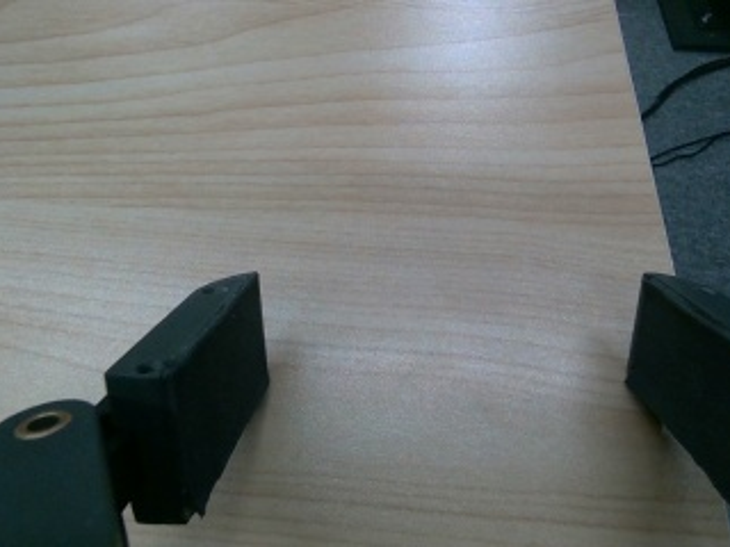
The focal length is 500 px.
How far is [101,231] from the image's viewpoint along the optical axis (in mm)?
128

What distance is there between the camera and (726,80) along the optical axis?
108.7 cm

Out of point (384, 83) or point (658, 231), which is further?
point (384, 83)

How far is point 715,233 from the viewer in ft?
2.951

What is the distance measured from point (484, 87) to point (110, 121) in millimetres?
108

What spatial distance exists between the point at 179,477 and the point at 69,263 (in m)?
0.080

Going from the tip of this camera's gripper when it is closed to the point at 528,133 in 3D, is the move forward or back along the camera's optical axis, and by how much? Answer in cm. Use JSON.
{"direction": "forward", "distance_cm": 2.3}

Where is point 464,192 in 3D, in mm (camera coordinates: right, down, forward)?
(26, -21, 126)

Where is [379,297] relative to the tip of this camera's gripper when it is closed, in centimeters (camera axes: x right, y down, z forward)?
(-1.5, -0.1, 0.2)

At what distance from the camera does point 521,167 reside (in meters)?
0.128

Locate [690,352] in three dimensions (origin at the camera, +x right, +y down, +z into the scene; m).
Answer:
(0.049, 0.012, 0.071)

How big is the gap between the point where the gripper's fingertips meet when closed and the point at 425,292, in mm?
5

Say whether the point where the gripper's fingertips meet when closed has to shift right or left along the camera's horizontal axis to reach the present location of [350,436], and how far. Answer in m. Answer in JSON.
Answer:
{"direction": "left", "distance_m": 0.021}

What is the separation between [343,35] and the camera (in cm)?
15.9

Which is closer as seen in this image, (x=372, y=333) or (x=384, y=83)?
(x=372, y=333)

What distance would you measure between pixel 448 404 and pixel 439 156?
67 mm

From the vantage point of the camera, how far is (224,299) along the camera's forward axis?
3.11 inches

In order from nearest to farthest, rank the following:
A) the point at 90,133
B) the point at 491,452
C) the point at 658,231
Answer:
the point at 491,452, the point at 658,231, the point at 90,133

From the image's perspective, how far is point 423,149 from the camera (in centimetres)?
13.4

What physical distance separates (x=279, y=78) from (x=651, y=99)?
47.31 inches

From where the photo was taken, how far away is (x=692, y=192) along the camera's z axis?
0.949 meters

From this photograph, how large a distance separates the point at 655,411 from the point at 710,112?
1266 mm

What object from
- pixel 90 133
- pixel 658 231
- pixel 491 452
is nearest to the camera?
pixel 491 452

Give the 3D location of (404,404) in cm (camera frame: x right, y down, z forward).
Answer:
(0.8, 2.7, 10.1)

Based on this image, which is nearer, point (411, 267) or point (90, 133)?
point (411, 267)

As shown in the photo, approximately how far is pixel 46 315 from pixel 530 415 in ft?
0.356

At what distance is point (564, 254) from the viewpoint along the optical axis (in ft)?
0.377
